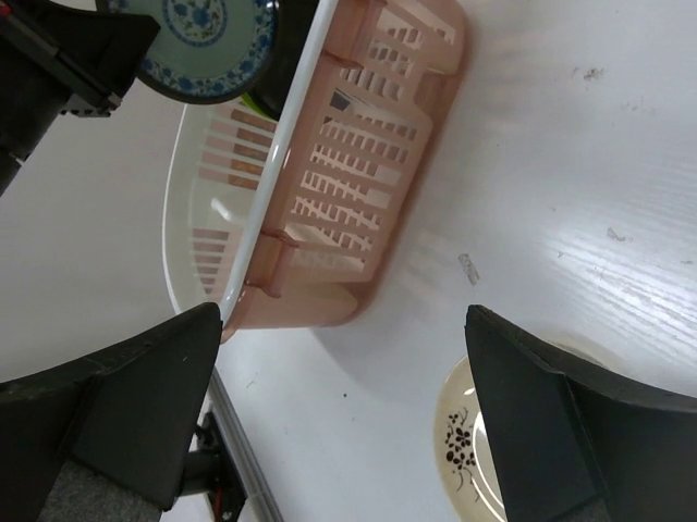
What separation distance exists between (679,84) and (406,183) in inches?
8.36

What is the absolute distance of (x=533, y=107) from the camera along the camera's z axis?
0.335 metres

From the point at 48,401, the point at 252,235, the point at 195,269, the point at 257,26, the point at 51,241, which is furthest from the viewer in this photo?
the point at 51,241

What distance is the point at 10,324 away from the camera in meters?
0.705

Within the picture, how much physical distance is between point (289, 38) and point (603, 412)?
0.480 m

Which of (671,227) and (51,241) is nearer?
(671,227)

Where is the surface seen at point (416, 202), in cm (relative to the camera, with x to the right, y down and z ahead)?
(5.7, -5.4, 42.0)

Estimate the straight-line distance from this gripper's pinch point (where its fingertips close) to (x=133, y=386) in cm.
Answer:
7.2

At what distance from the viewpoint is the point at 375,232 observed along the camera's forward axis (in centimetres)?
40.6

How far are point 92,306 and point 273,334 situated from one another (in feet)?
1.280

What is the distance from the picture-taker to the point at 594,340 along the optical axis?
0.271m

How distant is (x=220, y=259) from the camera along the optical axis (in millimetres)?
542

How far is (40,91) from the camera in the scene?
0.277 metres

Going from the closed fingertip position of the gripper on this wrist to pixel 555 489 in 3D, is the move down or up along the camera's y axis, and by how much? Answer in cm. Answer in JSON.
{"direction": "down", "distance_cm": 2.5}

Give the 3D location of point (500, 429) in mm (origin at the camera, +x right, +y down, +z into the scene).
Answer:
(38, 45, 112)

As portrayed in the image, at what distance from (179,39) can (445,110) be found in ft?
0.801

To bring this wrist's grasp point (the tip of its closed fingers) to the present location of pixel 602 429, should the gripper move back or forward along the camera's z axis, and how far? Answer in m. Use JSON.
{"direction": "back", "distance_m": 0.084}

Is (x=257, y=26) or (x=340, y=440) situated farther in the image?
(x=340, y=440)

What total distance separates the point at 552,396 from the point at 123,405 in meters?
0.087

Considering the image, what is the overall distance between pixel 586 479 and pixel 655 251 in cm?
23.3

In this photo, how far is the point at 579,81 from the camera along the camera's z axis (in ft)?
1.008

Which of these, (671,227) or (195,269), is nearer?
(671,227)

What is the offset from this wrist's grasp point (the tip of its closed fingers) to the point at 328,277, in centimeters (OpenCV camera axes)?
(-2.1, -0.1, 24.2)

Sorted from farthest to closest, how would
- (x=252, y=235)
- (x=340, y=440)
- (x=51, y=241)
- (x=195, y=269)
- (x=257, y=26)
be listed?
1. (x=51, y=241)
2. (x=195, y=269)
3. (x=340, y=440)
4. (x=257, y=26)
5. (x=252, y=235)

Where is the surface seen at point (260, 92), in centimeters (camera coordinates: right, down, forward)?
(-10.5, -17.8, 45.9)

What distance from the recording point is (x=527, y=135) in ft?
1.100

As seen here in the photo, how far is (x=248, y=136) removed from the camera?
59.3cm
